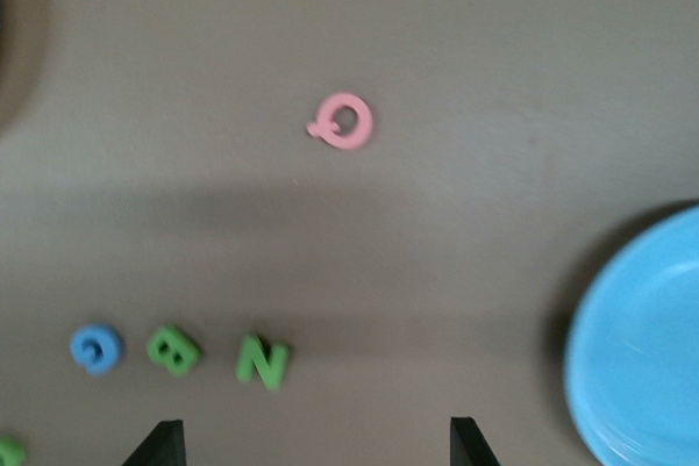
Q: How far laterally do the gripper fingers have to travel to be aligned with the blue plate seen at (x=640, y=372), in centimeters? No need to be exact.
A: 20 to the right
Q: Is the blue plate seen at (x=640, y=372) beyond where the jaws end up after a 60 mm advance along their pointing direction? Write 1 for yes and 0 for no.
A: 1
